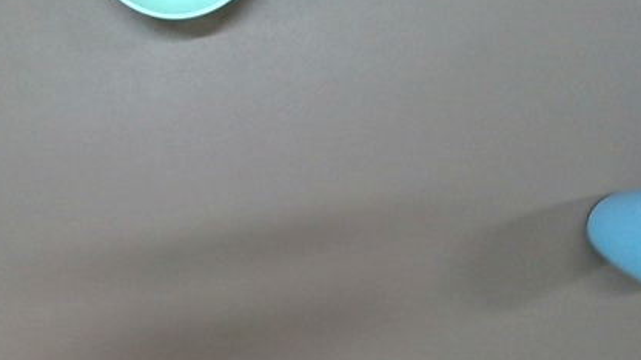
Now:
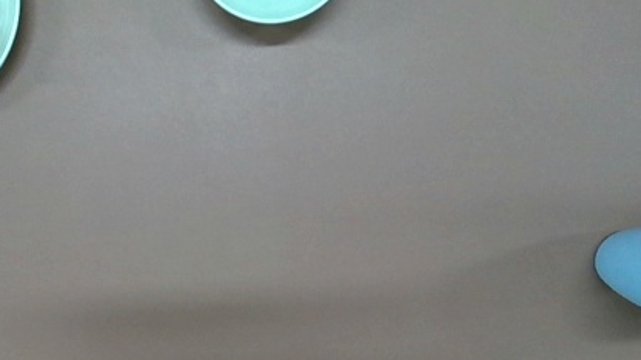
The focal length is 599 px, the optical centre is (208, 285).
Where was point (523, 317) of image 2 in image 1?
[512, 298]
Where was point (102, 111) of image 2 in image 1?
[26, 133]
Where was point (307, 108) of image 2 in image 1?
[248, 101]
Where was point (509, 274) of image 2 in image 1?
[492, 254]
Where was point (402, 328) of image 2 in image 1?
[382, 324]
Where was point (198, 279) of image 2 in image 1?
[156, 298]
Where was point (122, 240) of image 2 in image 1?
[70, 267]
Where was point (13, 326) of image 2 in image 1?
out of view
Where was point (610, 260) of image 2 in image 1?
[604, 228]
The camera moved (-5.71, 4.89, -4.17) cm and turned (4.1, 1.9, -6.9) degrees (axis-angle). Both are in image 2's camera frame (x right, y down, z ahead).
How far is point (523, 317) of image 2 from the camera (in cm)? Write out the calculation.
Match in image 1: (512, 298)
Lens distortion: small
Corrected for the turn = (512, 298) rotated by (-4.1, -1.9, 6.9) degrees = (483, 375)
Disparity in y = 375 - 317 = 58 px
Pixels from centre = 375 - 285 = 90 px
Depth = (focal length × move down - pixels from centre × move ahead) / disparity = (599 × 4.89 - 90 × (-4.17)) / 58 = (2929.11 - (-375.3)) / 58 = 3304.41 / 58 = 57.0 cm
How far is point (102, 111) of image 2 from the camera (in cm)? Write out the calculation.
Match in image 1: (26, 133)
Lens distortion: small
Corrected for the turn = (26, 133) rotated by (-4.1, -1.9, 6.9) degrees = (24, 155)
Disparity in x = 24 - 102 = -78 px
Pixels from centre = 24 - 208 = -184 px
Depth = (focal length × move right - pixels from centre × move ahead) / disparity = (599 × (-5.71) - (-184) × (-4.17)) / (-78) = (-3420.29 - 767.28) / (-78) = -4187.57 / (-78) = 53.7 cm
